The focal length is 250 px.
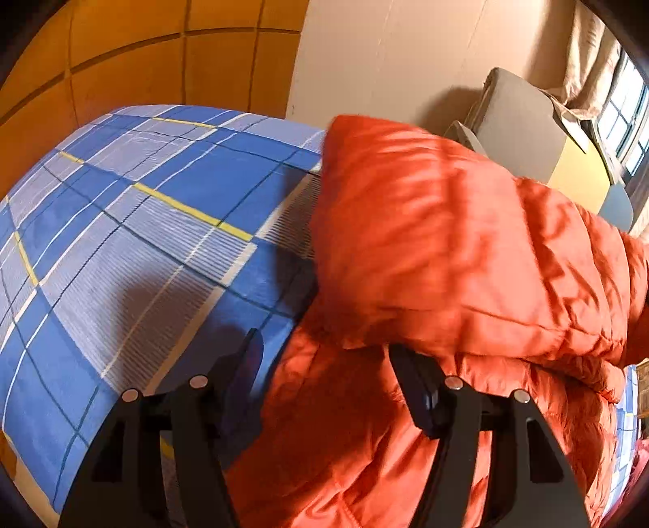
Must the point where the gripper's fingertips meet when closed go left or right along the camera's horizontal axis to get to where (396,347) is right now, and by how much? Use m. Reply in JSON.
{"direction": "right", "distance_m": 0.032}

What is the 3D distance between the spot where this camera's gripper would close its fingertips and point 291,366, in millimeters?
26

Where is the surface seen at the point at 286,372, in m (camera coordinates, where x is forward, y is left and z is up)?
(0.131, 0.021, -0.056)

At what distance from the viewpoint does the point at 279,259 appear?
0.617 ft

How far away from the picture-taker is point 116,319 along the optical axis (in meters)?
0.13

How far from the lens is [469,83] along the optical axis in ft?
2.54

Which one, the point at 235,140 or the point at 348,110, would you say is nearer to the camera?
the point at 235,140

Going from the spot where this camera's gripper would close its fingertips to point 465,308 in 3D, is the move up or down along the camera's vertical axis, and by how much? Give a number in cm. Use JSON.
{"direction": "up", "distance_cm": 2.1}

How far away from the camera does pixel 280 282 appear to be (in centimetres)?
17.7

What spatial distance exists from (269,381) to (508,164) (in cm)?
105.6

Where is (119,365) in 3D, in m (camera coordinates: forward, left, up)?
(0.115, 0.135, -0.061)

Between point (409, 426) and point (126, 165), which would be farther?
point (126, 165)

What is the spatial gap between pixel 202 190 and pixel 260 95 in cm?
107.7

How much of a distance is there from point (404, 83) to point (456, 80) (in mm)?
271

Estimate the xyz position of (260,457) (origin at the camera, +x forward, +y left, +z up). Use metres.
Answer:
(0.094, 0.031, -0.090)

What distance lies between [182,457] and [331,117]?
4.914ft

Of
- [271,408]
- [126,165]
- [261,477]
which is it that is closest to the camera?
[261,477]

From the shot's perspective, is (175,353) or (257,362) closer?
(257,362)

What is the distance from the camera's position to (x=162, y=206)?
198mm

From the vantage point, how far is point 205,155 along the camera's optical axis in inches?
9.98

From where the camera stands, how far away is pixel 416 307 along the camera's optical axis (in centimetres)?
8.9

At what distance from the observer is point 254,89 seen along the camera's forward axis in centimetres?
88.2

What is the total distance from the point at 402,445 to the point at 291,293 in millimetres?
120

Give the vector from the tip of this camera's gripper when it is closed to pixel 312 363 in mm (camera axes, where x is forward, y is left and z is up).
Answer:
(6, 6, -17)

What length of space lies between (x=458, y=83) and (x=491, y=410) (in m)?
1.34

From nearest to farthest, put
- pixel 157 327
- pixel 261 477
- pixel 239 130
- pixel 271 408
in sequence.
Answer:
pixel 261 477 → pixel 271 408 → pixel 157 327 → pixel 239 130

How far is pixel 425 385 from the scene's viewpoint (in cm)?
7.5
